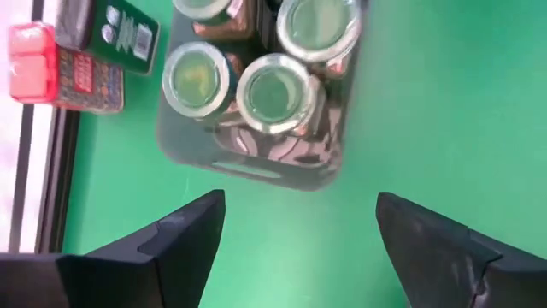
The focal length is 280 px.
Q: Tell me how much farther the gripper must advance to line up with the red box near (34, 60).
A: 14.4 centimetres.
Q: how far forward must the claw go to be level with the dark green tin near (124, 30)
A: 17.6 centimetres ahead.
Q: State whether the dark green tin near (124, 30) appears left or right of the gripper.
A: Pretty sure it's left.
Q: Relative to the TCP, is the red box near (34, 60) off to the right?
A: no
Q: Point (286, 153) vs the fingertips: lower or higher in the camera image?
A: In the camera image, point (286, 153) appears higher than the fingertips.
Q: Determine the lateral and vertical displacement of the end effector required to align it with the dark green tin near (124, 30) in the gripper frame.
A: It's 14.8 centimetres left and 7.8 centimetres up in the gripper's frame.
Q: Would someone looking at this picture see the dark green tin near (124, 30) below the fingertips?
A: No.
